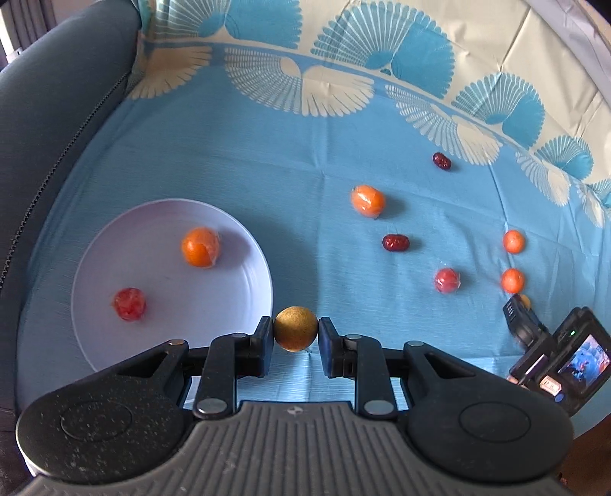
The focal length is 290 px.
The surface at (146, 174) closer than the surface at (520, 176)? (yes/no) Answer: Yes
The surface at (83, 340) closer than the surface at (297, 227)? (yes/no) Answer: Yes
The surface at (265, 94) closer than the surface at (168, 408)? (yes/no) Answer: No
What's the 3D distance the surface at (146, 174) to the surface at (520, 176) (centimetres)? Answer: 66.5cm
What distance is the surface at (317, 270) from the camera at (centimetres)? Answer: 29.2cm
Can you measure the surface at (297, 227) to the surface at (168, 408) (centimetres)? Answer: 26.5cm
